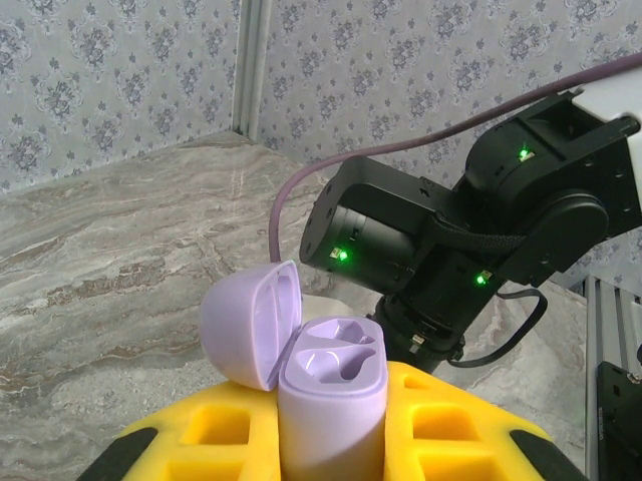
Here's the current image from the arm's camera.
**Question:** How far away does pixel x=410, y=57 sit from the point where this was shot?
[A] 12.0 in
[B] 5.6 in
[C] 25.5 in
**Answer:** C

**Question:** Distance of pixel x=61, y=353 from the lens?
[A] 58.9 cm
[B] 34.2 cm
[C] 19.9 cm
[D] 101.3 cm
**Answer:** B

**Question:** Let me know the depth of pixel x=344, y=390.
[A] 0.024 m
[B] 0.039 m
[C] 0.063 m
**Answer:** C

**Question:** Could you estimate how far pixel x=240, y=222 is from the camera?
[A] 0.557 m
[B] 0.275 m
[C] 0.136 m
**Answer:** A

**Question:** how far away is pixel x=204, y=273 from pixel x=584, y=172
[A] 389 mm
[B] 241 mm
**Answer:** A

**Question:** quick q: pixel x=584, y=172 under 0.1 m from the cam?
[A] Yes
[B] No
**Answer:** B

